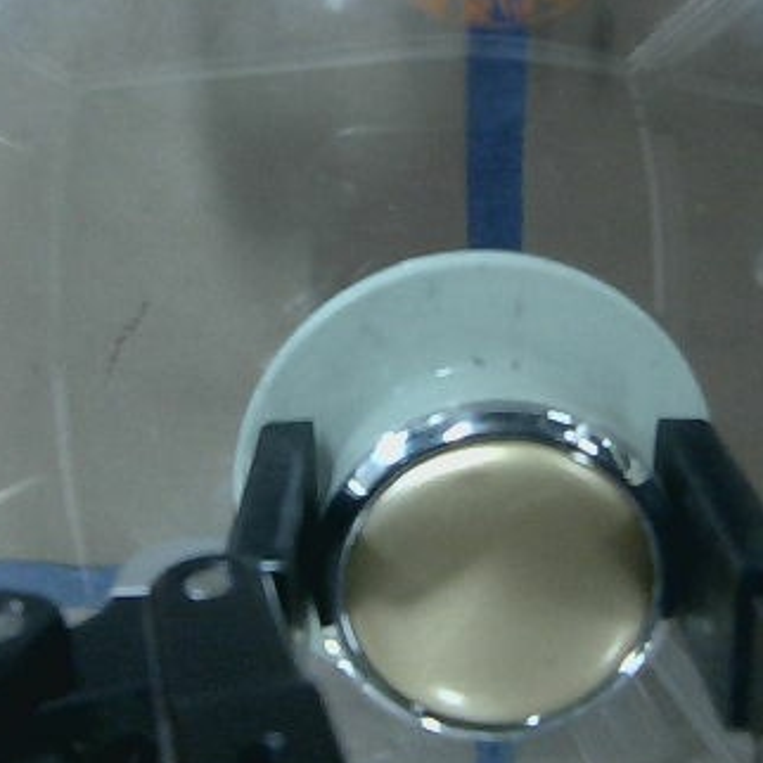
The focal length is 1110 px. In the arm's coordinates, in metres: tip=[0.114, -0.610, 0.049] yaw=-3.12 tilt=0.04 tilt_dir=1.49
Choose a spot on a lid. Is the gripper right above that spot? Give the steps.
Lid: at (107, 129)
Spot straight below the gripper: (487, 487)
Error right in the picture ≈ -0.064 m
Error up in the picture ≈ 0.045 m
Picture right, in the arm's axes = (cos(yaw), sin(yaw)) = (cos(-3.12), sin(-3.12)) = (-1.000, -0.022)
Picture up, in the arm's axes = (-sin(yaw), cos(yaw)) = (0.022, -1.000)
Move = error right * picture right + error up * picture up = -0.064 * (-1.000, -0.022) + 0.045 * (0.022, -1.000) = (0.065, -0.044) m
Goal = tip + move = (0.114, -0.610) + (0.065, -0.044) = (0.179, -0.654) m
Distance to move = sqrt(0.065^2 + (-0.044)^2) = 0.078 m
Lined up (within 0.02 m)? 0.078 >= 0.02, so no
